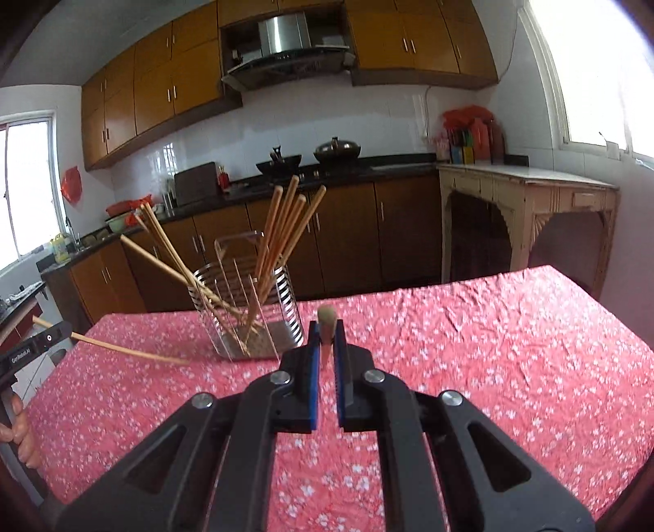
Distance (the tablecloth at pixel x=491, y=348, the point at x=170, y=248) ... 470 mm
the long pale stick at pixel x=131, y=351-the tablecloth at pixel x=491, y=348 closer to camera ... the tablecloth
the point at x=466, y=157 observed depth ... 1570 mm
